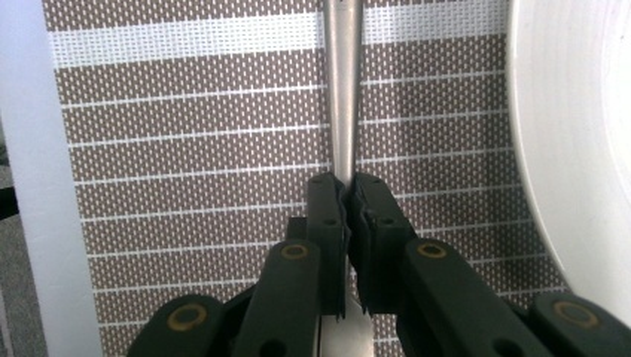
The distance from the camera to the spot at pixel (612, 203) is 0.090 m.
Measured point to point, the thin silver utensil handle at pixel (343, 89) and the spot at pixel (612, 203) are 0.082 m apart.
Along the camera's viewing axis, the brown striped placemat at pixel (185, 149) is 0.107 m out.
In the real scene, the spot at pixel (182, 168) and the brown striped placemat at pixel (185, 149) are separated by 0.007 m, point to point.
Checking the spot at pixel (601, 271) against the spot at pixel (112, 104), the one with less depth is the spot at pixel (601, 271).
